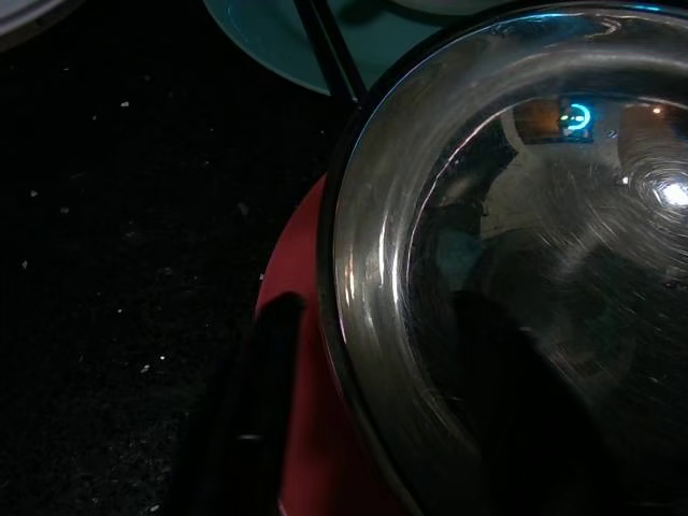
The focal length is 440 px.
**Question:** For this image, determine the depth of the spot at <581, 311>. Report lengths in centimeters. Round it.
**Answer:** 12 centimeters

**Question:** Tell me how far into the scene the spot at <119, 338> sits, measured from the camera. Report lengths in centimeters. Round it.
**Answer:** 17 centimeters

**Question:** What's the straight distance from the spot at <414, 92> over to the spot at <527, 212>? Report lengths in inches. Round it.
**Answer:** 2 inches

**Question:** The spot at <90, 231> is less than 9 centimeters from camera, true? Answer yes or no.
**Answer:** No

